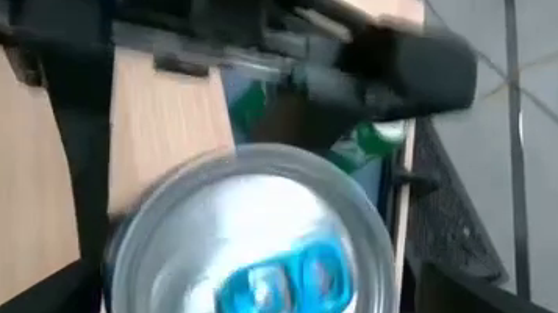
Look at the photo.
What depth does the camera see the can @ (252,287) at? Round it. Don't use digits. nine centimetres
